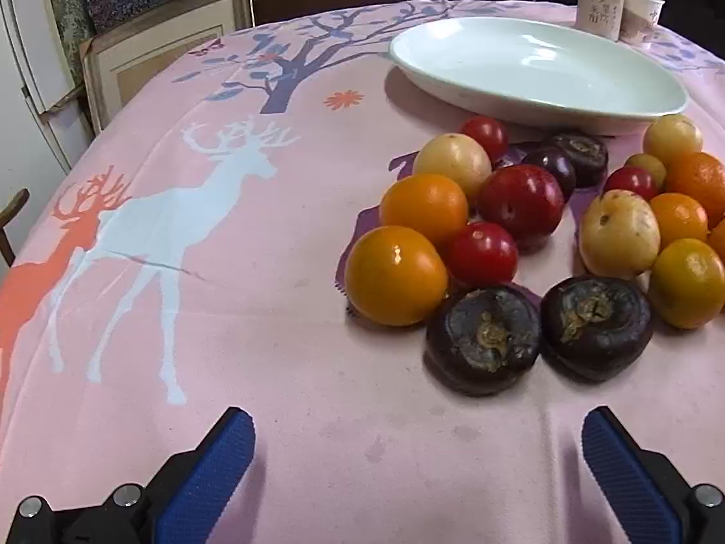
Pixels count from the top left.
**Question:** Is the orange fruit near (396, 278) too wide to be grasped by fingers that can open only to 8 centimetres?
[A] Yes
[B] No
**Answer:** [B] No

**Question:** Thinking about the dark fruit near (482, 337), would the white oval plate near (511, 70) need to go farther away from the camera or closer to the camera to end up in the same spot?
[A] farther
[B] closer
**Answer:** [B] closer

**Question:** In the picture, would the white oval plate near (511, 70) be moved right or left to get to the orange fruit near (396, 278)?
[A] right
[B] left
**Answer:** [B] left

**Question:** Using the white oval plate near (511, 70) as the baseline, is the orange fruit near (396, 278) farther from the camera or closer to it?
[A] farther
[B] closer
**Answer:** [B] closer

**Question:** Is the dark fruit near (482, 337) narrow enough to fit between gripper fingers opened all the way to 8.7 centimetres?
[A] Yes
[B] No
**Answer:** [A] Yes

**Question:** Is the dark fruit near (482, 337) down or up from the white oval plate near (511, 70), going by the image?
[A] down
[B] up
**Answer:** [A] down

